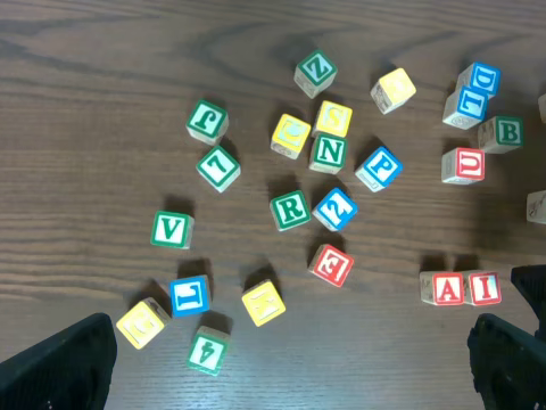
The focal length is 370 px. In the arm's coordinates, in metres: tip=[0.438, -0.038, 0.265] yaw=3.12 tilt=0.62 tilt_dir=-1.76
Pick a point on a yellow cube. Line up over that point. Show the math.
Yellow cube: at (262, 301)
Where the gripper would land: (256, 284)
Gap right in the image ≈ 0.005 m
Gap up in the image ≈ -0.014 m
Image right, in the arm's axes = (cos(yaw), sin(yaw)) = (cos(3.12), sin(3.12)) = (-1.000, 0.022)
Image up, in the arm's axes = (-sin(yaw), cos(yaw)) = (-0.022, -1.000)
Move = gap right × image right + gap up × image up = 0.005 × (-1.000, 0.022) + (-0.014) × (-0.022, -1.000) = (-0.005, 0.014) m
Target = tip + move = (0.438, -0.038) + (-0.005, 0.014) = (0.433, -0.024) m
Length of the move = √((-0.005)² + 0.014²) = 0.015 m
Already lined up (within 0.02 m)? 0.015 < 0.02, so yes
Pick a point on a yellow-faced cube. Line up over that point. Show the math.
Yellow-faced cube: at (290, 136)
Where the gripper would land: (256, 284)
Gap right in the image ≈ 0.029 m
Gap up in the image ≈ 0.139 m
Image right, in the arm's axes = (cos(yaw), sin(yaw)) = (cos(3.12), sin(3.12)) = (-1.000, 0.022)
Image up, in the arm's axes = (-sin(yaw), cos(yaw)) = (-0.022, -1.000)
Move = gap right × image right + gap up × image up = 0.029 × (-1.000, 0.022) + 0.139 × (-0.022, -1.000) = (-0.032, -0.138) m
Target = tip + move = (0.438, -0.038) + (-0.032, -0.138) = (0.406, -0.176) m
Length of the move = √((-0.032)² + (-0.138)²) = 0.142 m
Already lined up (within 0.02 m)? 0.142 ≥ 0.02, so no
